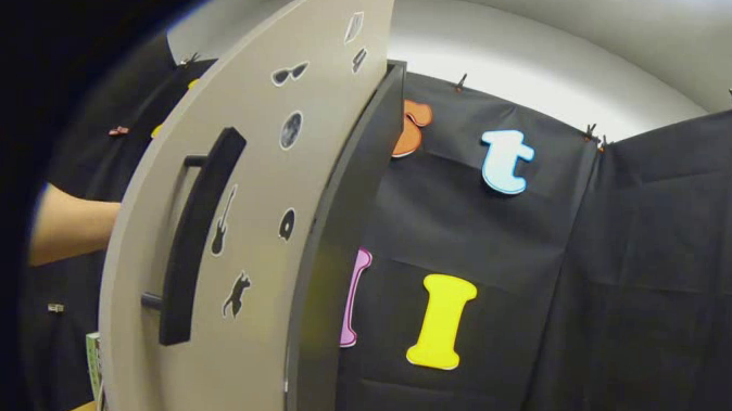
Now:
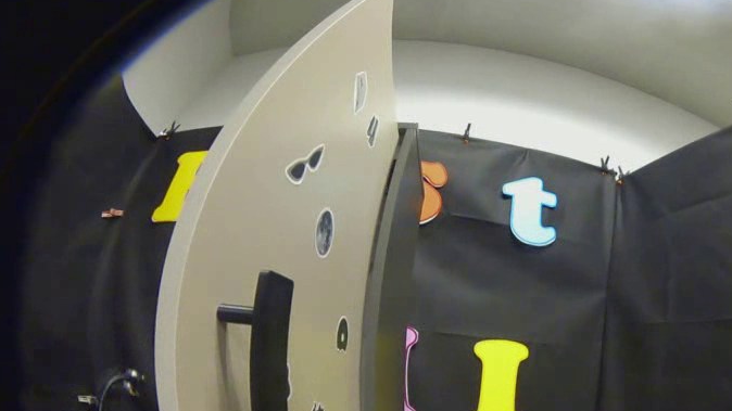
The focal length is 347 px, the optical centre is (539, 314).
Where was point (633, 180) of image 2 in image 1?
[614, 149]
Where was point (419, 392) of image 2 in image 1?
[362, 316]
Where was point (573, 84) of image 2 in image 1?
[584, 52]
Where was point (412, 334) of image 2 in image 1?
[364, 257]
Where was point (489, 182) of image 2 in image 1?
[471, 129]
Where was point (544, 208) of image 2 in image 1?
[519, 160]
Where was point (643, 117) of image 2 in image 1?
[637, 93]
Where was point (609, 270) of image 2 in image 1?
[573, 230]
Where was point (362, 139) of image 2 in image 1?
[347, 65]
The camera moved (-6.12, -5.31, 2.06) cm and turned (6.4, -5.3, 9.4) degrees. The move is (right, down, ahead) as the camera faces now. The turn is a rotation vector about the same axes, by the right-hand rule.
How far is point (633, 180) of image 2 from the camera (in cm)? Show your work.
Same point in image 1: (614, 149)
Lens distortion: too large to triangulate
Estimated depth ≈ 113.1 cm
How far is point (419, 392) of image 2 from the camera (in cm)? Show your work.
Same point in image 1: (362, 316)
Lens distortion: too large to triangulate
Estimated depth ≈ 91.1 cm
